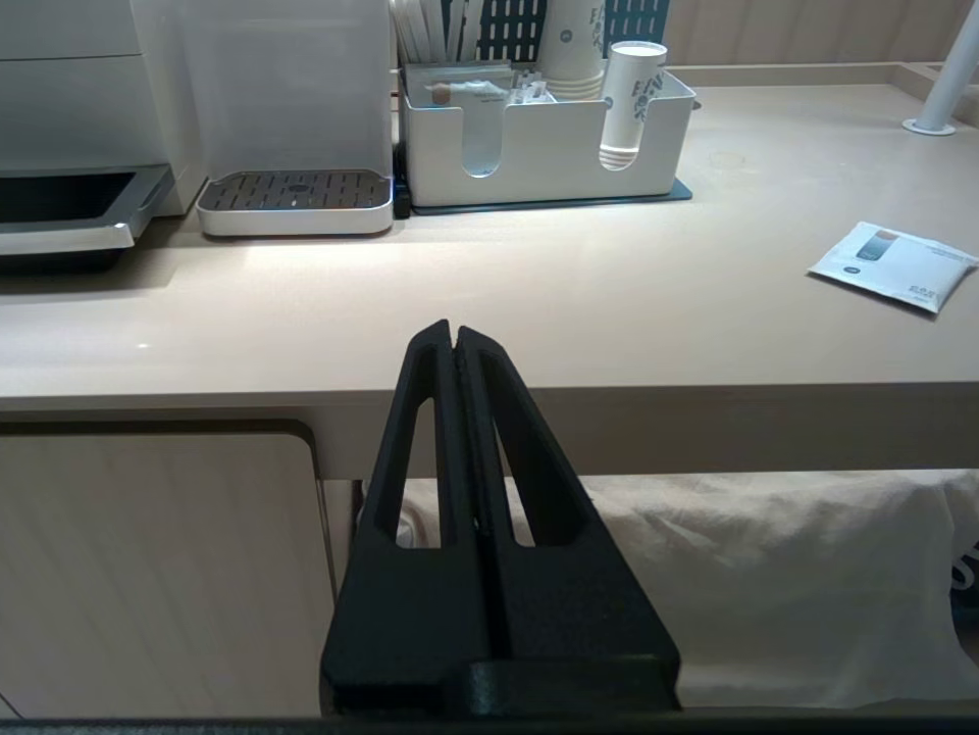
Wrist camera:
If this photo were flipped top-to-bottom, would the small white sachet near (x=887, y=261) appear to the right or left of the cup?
right
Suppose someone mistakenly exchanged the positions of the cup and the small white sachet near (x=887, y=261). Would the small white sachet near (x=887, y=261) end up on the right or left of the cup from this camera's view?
left
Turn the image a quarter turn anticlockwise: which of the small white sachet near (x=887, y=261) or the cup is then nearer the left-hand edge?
the cup
